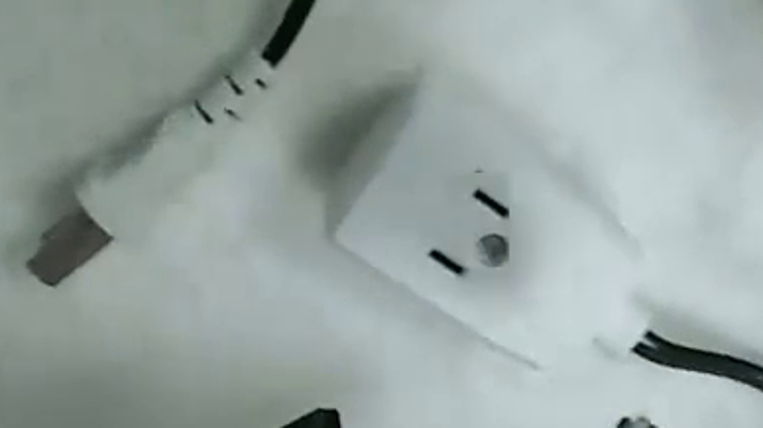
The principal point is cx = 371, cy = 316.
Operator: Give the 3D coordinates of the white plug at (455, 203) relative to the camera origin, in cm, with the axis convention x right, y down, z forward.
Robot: 1.3, -1.8, 14.3
